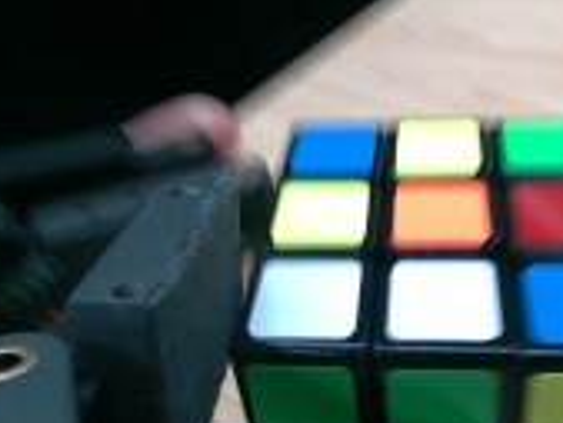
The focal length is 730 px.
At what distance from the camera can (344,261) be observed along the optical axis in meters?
0.111

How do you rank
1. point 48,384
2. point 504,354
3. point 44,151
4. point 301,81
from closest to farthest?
point 48,384
point 504,354
point 44,151
point 301,81

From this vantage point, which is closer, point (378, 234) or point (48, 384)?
point (48, 384)

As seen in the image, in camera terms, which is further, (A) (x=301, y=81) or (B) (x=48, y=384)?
(A) (x=301, y=81)

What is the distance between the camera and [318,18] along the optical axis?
46.52 inches

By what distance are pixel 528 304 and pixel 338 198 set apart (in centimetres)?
3.2

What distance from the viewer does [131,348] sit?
68 millimetres

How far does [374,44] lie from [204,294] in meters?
0.449

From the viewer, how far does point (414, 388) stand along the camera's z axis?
0.100 m

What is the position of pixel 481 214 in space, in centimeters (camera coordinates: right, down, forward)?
(2.8, 0.0, 9.9)

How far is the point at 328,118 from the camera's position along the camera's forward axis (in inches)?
17.78

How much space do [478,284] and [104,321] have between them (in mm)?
58

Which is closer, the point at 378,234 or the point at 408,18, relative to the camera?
the point at 378,234

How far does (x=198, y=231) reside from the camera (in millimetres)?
80

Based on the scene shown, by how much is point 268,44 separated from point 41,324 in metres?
1.031

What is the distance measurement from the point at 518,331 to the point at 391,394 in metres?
0.020

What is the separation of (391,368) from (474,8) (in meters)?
0.435

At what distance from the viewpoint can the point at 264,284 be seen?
101 millimetres

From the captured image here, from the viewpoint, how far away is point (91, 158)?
167mm

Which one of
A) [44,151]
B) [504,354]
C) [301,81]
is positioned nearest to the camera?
[504,354]

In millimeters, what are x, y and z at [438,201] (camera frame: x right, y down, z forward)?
(23, -1, 103)

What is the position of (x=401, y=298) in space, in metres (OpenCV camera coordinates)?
(0.018, 0.013, 0.105)

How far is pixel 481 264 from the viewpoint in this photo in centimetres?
10.8
